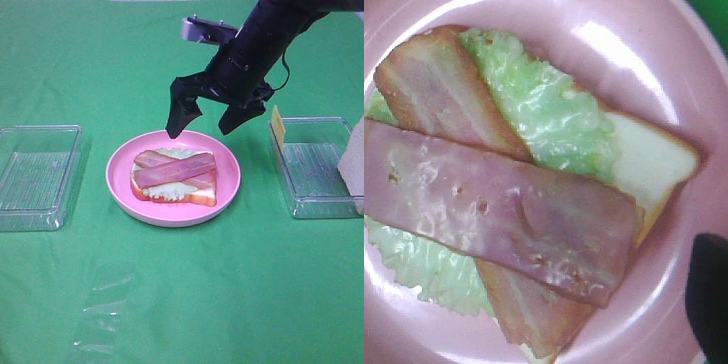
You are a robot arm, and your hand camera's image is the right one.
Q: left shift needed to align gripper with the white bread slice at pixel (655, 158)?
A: no
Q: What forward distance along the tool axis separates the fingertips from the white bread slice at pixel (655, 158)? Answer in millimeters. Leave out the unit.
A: 70
